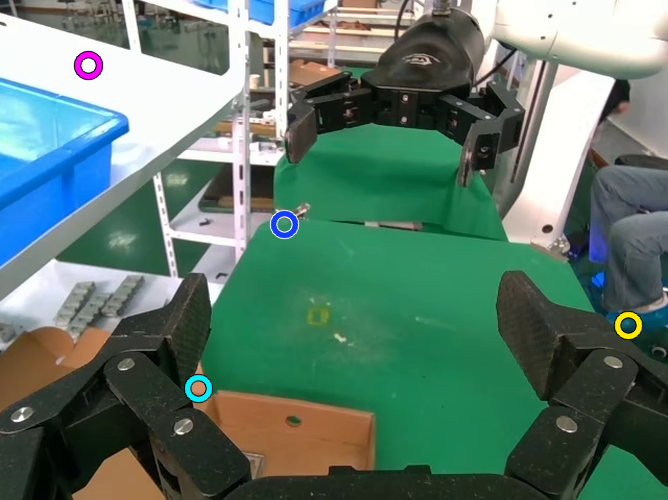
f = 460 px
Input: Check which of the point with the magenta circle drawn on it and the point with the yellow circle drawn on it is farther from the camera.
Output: The point with the yellow circle drawn on it
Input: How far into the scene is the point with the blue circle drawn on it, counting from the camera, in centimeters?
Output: Approximately 91.2 cm
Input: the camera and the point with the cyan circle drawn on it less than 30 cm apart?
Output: No
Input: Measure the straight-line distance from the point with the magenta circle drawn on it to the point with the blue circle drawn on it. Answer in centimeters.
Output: Approximately 42.7 cm
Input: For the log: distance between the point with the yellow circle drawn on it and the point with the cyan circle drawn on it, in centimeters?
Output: Approximately 210.0 cm
